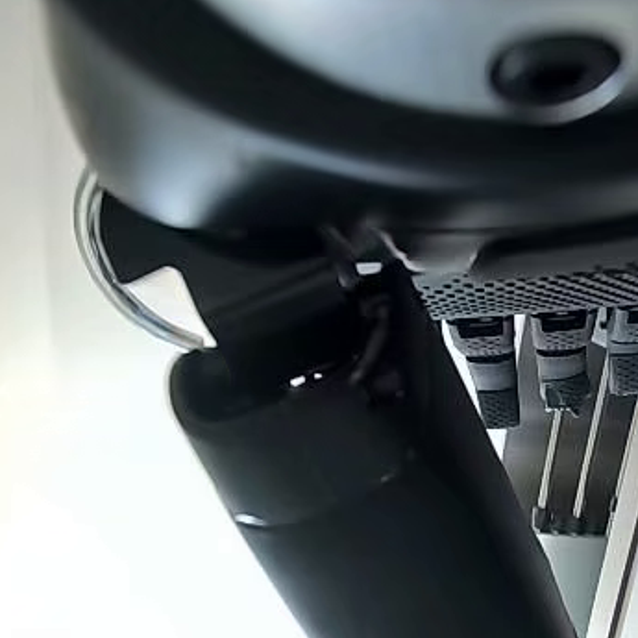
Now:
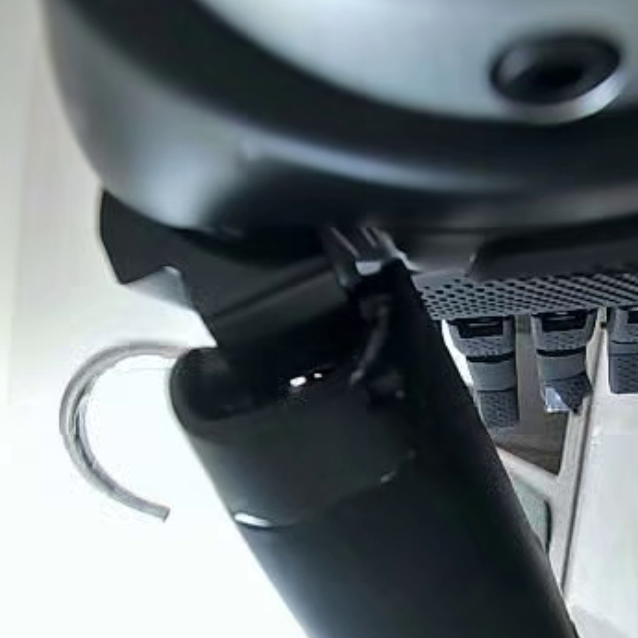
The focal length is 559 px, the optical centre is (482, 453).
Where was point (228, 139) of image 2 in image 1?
on the gripper
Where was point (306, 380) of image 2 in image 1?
on the gripper
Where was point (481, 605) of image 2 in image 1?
on the gripper
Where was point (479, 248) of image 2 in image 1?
on the gripper
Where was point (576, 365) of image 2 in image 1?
on the gripper
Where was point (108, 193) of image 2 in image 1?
on the gripper
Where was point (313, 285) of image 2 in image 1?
on the gripper
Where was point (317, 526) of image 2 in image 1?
on the gripper
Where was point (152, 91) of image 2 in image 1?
on the gripper
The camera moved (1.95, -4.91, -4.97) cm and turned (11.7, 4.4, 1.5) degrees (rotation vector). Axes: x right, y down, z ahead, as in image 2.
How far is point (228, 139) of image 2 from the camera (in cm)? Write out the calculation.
In image 1: it moves with the camera, so can't triangulate
Depth ≈ 4.6 cm
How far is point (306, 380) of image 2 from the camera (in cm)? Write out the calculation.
In image 1: it moves with the camera, so can't triangulate
Depth ≈ 6.0 cm
